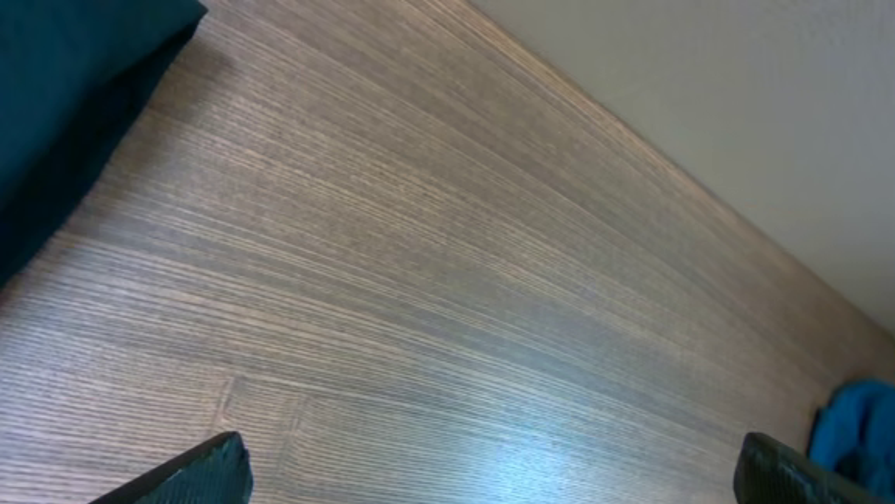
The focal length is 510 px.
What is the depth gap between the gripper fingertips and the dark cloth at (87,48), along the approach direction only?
Roughly 12.7 centimeters.

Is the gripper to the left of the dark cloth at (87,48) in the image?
no

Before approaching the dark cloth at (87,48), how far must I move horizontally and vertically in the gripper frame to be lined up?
Left by 14.7 centimeters, up by 6.8 centimeters.

